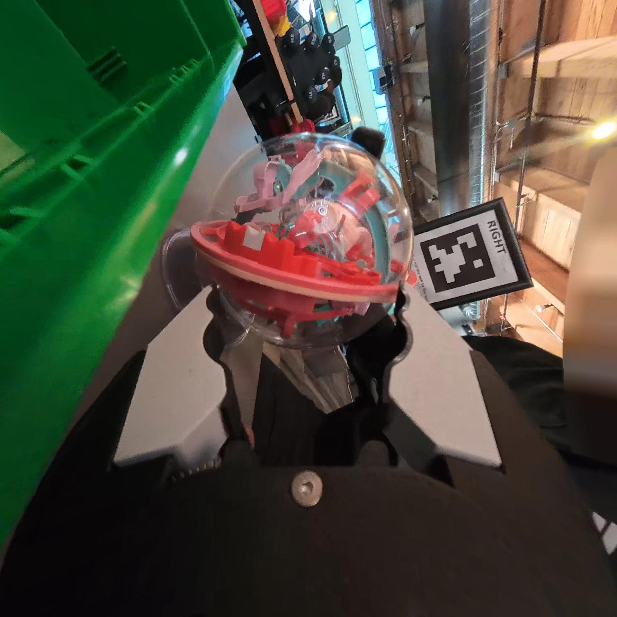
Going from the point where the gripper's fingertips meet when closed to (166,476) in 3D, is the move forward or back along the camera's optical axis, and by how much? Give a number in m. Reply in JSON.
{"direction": "back", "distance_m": 0.097}

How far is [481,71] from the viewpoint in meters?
2.859

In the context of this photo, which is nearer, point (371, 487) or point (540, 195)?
point (371, 487)

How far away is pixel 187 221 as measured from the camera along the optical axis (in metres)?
0.227

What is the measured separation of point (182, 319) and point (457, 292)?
2.492 ft

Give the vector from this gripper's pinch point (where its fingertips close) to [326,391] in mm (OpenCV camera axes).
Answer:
(195, 913, 2636)

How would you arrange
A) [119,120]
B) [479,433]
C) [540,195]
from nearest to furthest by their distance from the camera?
[479,433]
[119,120]
[540,195]

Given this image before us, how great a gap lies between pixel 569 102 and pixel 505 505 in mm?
4559

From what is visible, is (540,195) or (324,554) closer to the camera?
(324,554)

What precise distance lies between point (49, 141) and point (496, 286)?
2.727 feet

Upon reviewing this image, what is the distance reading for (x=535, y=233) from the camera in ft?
13.166

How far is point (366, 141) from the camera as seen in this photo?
13.13 inches

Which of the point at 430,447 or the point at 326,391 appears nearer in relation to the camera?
the point at 430,447

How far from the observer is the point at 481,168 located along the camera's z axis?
11.446 feet

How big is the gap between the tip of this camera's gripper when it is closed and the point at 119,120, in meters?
0.103

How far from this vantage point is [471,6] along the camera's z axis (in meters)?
2.575

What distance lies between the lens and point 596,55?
2114 mm

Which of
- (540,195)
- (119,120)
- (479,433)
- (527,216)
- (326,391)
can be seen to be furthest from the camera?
(527,216)

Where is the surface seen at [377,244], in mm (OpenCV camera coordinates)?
(36, -33, 133)

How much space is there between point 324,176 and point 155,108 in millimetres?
77

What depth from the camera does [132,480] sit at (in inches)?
2.13

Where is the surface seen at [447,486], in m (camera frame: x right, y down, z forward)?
(0.027, 0.035, 0.051)

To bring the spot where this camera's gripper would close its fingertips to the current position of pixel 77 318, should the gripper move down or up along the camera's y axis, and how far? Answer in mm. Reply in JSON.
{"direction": "down", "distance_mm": 17}

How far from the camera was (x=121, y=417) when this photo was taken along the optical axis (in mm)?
66

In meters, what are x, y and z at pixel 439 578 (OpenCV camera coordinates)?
(0.020, 0.041, 0.039)

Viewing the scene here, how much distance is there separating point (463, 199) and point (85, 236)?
5181mm

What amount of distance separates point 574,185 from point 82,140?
446.9cm
